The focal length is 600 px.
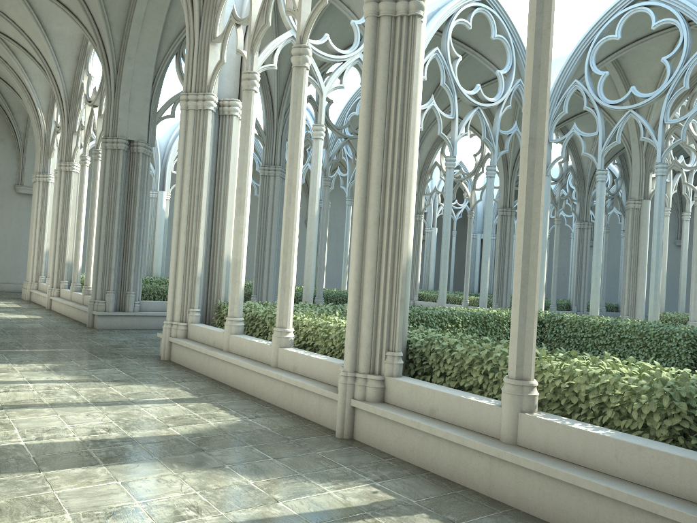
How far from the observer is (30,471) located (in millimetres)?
4074

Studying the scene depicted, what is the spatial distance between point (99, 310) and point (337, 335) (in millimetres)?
7977

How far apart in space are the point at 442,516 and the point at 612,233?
30.5 metres

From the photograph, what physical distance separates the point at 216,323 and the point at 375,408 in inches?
182

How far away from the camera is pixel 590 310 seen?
42.9ft

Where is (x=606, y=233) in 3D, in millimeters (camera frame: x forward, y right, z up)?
(24527, 10496, 1148)

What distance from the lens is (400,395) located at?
16.9ft

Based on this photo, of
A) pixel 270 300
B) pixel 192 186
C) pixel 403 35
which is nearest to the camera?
pixel 403 35

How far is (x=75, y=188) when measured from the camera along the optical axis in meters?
16.7

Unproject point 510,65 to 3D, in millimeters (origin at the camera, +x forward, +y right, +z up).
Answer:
(13578, 3636, 4417)

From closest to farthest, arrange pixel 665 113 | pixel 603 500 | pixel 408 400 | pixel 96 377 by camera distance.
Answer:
pixel 603 500
pixel 408 400
pixel 96 377
pixel 665 113

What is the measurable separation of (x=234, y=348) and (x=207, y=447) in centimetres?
292

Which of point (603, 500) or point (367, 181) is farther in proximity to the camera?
point (367, 181)

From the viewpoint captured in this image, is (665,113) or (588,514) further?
(665,113)

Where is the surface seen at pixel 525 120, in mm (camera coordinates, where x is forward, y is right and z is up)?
(4295, 1257, 1000)

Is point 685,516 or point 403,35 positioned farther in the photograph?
point 403,35

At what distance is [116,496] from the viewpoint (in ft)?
12.3

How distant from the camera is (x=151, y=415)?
576 cm

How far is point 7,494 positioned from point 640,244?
16816mm

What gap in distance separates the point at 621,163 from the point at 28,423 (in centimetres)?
2497

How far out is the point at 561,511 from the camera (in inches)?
145

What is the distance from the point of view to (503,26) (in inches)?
528

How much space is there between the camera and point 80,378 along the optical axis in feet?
23.9
